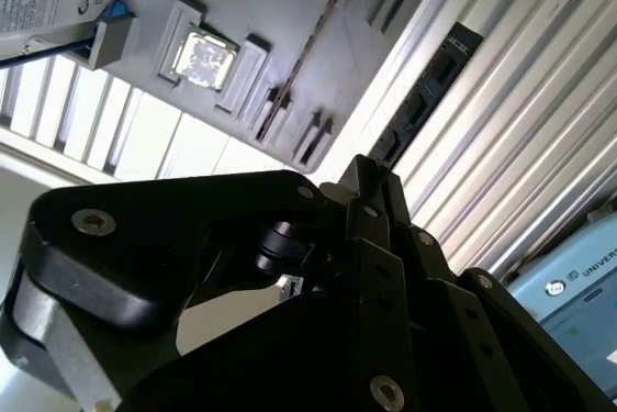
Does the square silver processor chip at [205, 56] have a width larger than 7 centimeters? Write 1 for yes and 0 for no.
0
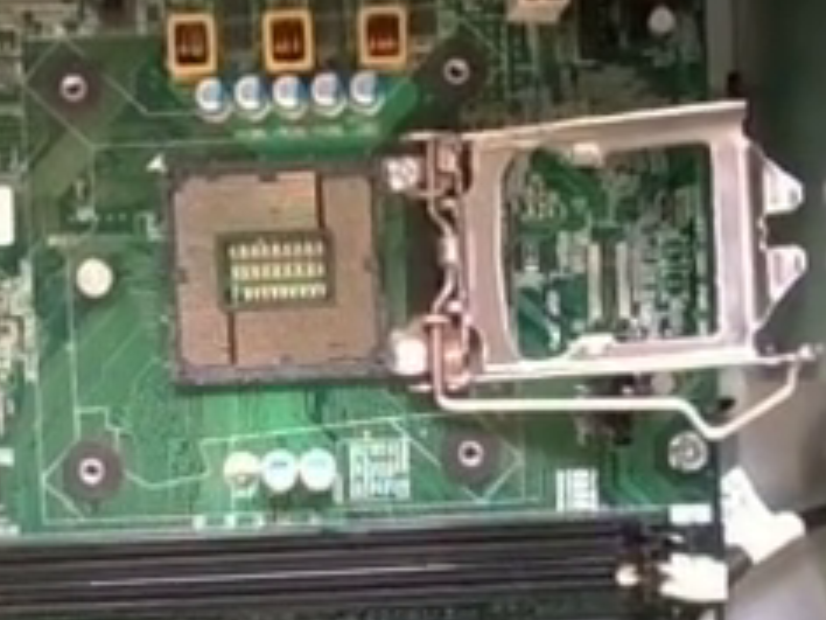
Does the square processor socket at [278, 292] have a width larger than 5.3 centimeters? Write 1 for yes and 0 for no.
0
